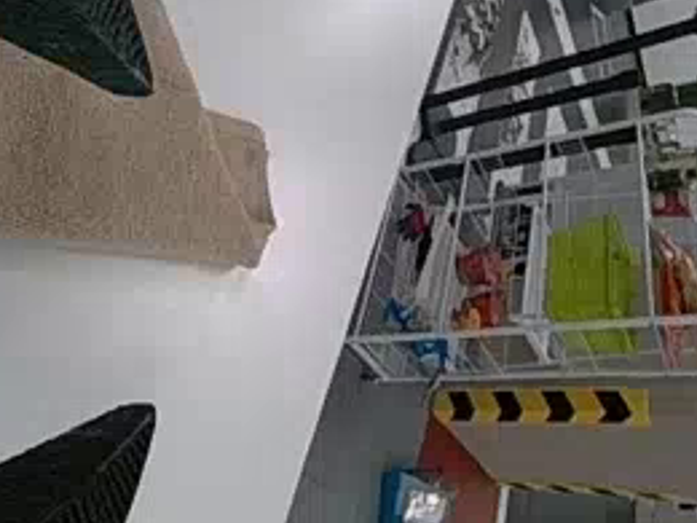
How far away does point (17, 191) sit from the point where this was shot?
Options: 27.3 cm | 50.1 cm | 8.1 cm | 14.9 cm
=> 27.3 cm
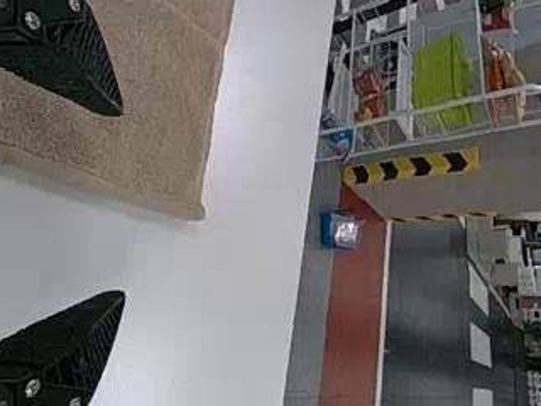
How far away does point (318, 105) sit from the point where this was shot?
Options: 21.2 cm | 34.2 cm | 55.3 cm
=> 55.3 cm
